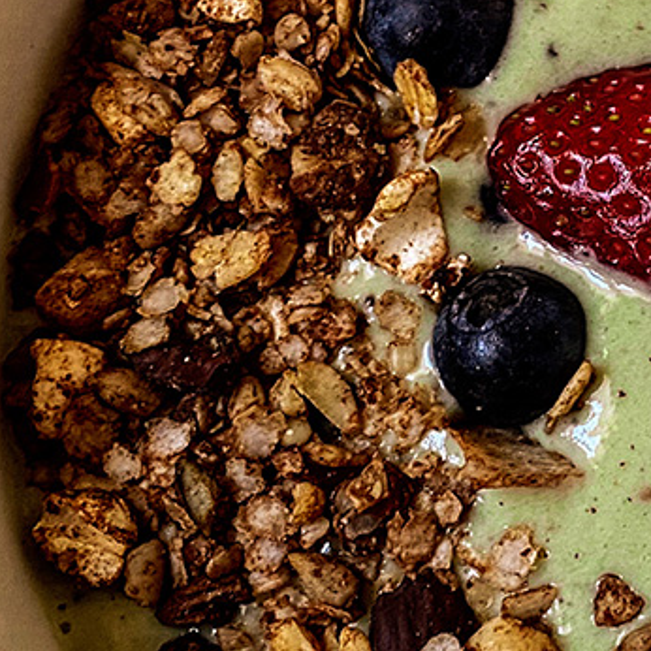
1. Camera distance of the blueberry near (508, 343)?
About 9.7 inches from the camera.
2. In this photo, does the point at (411, 285) lie less than 20 inches from the point the shot was taken from? True or false?
true
3. What's the as-the-crow-flies distance from the point at (473, 448) to the blueberry near (508, 343)?
I get 0.4 inches.
4. Can you tell how far the point at (258, 584) is from the camera?
I'd estimate 9.9 inches.
5. Estimate how far from the lens the point at (473, 448) is.
9.9 inches or so.
